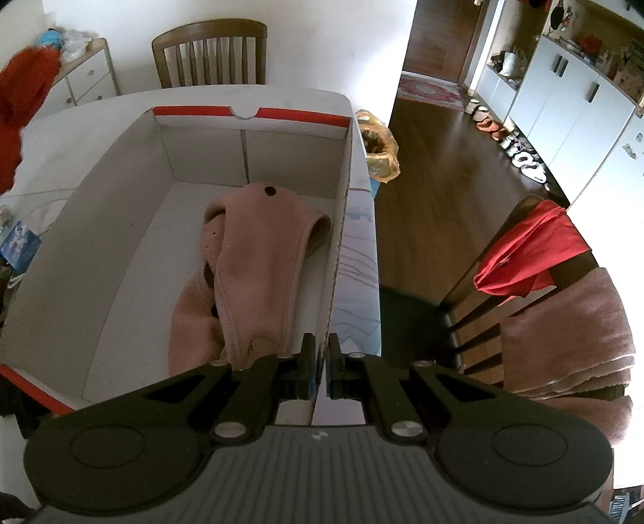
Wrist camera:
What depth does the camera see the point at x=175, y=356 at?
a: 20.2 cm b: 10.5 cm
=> a
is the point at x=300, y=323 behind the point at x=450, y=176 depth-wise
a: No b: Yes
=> a
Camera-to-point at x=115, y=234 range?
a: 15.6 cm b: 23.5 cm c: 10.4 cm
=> b
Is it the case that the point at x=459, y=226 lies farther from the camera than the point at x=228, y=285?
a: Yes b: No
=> a
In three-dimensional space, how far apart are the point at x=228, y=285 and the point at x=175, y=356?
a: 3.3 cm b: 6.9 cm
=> b
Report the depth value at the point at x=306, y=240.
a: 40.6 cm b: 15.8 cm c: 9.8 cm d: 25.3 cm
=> d
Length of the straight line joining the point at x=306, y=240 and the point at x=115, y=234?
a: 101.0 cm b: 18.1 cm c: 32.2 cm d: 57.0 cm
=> b
